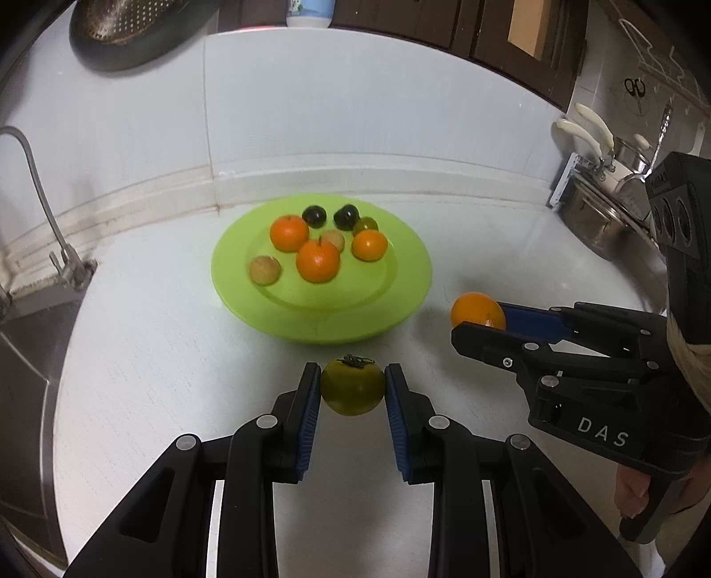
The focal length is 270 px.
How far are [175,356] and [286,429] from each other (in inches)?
6.72

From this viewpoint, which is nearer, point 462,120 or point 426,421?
point 426,421

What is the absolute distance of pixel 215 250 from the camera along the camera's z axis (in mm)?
247

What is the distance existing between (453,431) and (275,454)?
53 mm

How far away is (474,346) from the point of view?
0.129 metres

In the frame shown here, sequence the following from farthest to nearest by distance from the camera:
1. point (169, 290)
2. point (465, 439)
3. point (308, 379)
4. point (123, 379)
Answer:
point (169, 290) → point (123, 379) → point (308, 379) → point (465, 439)

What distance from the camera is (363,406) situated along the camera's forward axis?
0.360 ft

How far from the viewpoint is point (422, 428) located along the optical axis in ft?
0.248

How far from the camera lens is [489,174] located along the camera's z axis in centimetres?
43.5

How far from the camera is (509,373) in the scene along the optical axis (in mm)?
216

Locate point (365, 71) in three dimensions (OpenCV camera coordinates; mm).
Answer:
(16, -297, 260)

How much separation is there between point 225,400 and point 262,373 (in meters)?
0.036

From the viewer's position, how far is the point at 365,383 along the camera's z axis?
0.109 metres

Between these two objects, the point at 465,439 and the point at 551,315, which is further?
the point at 551,315

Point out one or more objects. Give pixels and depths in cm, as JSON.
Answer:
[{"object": "green tomato", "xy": [353, 387], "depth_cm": 10.7}, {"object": "green plate", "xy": [399, 306], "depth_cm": 23.2}]

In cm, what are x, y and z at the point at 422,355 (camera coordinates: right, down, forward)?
(5.9, 4.5, 22.1)

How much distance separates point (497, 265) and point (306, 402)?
0.321m

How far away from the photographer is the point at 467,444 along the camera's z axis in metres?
0.065
